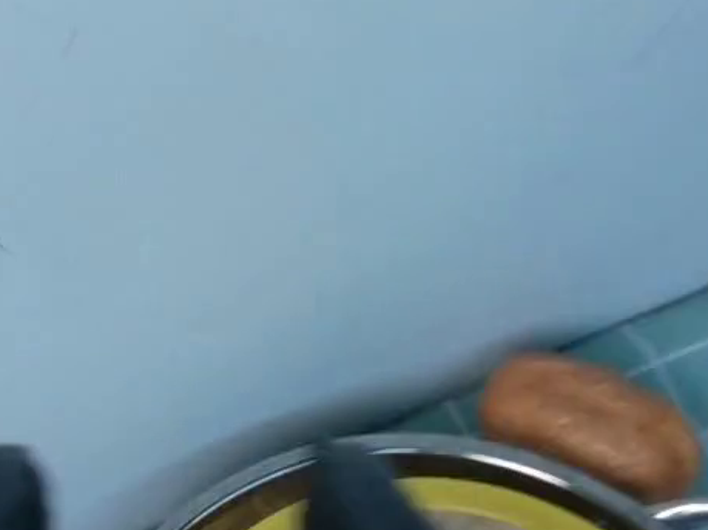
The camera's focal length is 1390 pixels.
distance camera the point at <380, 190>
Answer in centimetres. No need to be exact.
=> 53 cm
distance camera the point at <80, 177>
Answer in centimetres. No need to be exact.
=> 44 cm
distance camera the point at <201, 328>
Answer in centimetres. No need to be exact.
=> 54 cm
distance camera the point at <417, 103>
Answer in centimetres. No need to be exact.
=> 49 cm
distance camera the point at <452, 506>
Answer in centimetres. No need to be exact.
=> 55 cm
